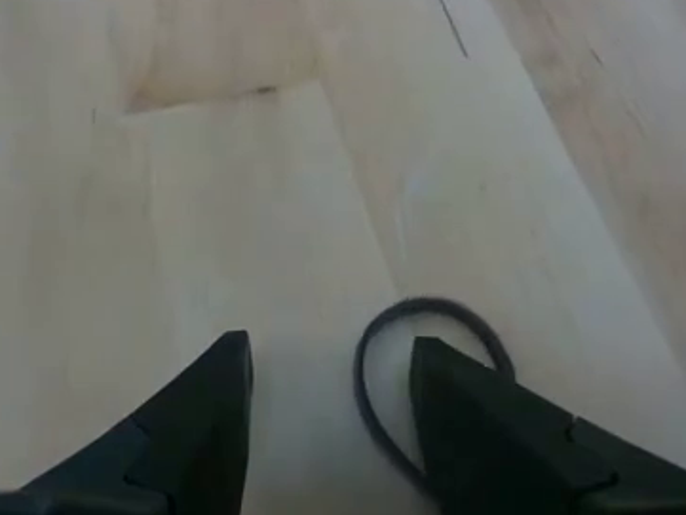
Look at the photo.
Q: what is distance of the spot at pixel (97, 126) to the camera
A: Roughly 5.1 in from the viewpoint.
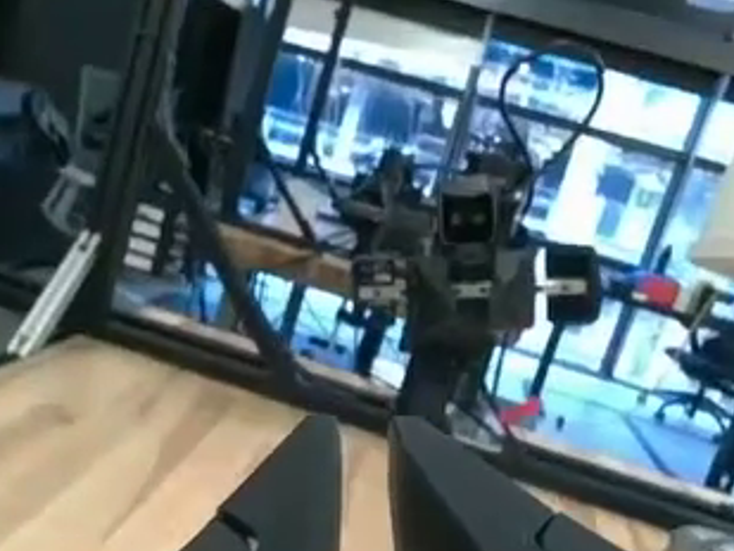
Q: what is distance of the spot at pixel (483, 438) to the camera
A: Roughly 30.4 in from the viewpoint.
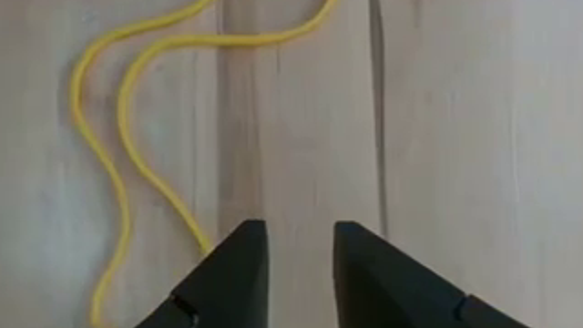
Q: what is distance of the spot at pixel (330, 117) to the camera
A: Roughly 6.4 in from the viewpoint.
